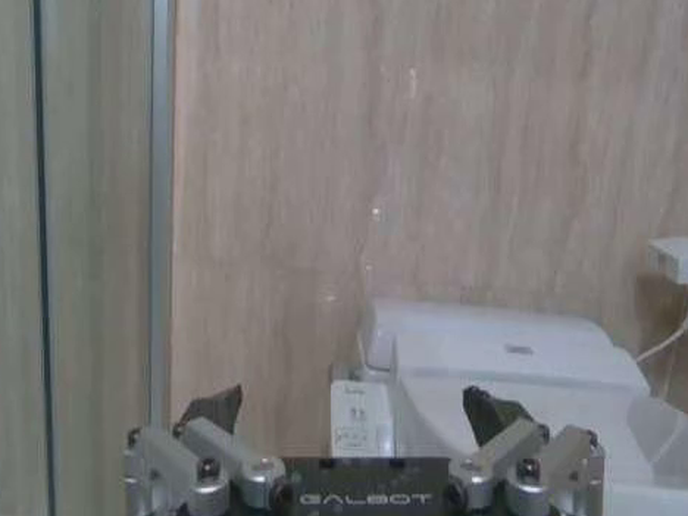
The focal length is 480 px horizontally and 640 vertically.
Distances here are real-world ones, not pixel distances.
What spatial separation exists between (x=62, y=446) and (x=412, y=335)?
48.4 cm

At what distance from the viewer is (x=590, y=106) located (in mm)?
919

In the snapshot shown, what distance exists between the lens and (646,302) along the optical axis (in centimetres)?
100.1

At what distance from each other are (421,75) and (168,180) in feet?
1.596

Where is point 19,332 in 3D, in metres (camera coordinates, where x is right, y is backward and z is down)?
(-0.353, -0.510, 0.061)

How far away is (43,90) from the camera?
523 mm

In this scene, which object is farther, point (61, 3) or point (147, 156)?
point (147, 156)

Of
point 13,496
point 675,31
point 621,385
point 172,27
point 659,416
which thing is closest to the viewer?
point 13,496

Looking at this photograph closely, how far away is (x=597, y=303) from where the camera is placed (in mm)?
995

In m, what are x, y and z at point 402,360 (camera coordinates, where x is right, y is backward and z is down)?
(0.083, -0.690, 0.111)

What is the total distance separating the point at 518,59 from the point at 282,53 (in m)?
0.436

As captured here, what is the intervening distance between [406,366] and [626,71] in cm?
63.6

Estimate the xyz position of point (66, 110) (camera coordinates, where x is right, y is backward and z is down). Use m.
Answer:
(-0.341, -0.577, -0.136)

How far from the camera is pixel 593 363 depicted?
2.377 ft

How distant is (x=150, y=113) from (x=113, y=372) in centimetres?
34.0

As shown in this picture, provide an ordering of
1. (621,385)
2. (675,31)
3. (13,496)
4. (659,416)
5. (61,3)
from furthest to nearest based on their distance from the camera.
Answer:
1. (675,31)
2. (621,385)
3. (659,416)
4. (61,3)
5. (13,496)

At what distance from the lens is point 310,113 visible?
2.887 feet

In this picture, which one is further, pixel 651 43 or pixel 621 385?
pixel 651 43

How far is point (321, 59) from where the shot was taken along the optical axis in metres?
0.863

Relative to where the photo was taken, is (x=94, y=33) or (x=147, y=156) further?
(x=147, y=156)

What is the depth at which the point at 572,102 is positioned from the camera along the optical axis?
91.5 centimetres

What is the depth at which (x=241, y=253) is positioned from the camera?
0.918m

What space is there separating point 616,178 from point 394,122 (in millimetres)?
456
